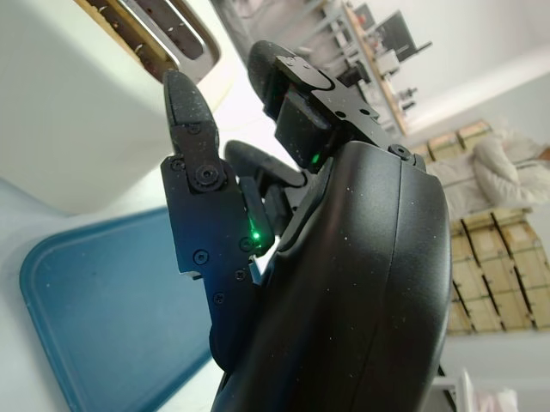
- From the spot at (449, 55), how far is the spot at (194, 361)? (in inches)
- ~122.3 inches
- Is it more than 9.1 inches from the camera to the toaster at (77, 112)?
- no
